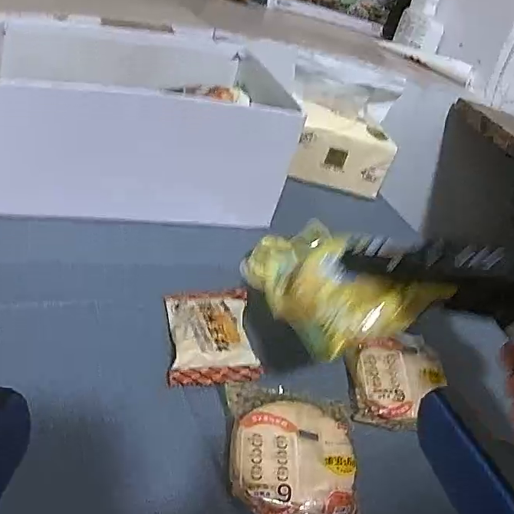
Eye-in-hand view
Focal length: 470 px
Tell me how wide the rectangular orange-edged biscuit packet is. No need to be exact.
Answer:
about 0.05 meters
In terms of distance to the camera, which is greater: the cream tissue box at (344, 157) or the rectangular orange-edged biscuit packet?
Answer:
the cream tissue box
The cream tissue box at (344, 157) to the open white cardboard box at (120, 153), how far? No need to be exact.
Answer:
about 0.27 meters
